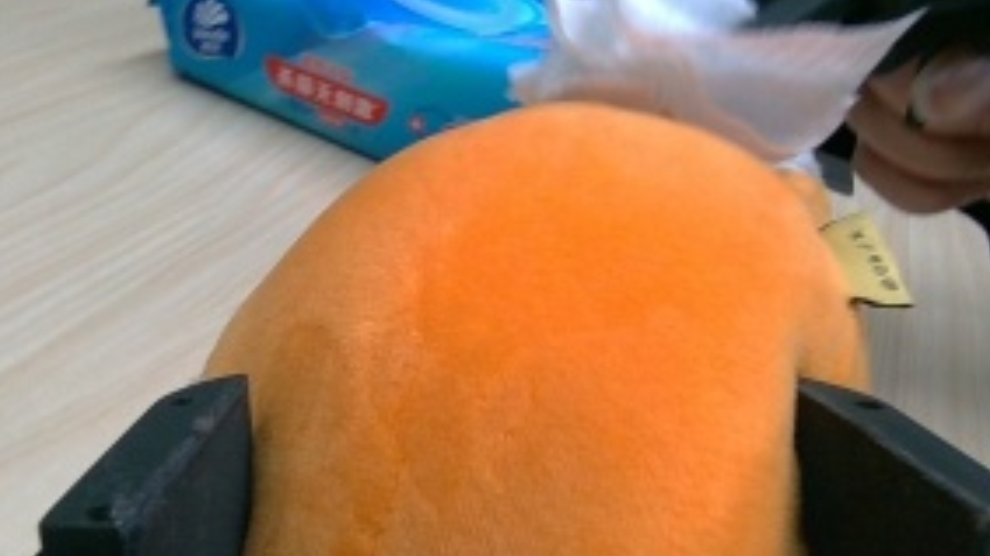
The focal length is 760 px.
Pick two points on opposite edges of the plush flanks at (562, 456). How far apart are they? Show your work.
Physical span: about 6.1 cm
Edges: (252, 439), (793, 469)
Span in pixels = sqrt((793 - 252)^2 + (469 - 439)^2) = 542 px
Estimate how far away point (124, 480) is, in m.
0.069
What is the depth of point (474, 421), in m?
0.079
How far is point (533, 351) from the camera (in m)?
0.082
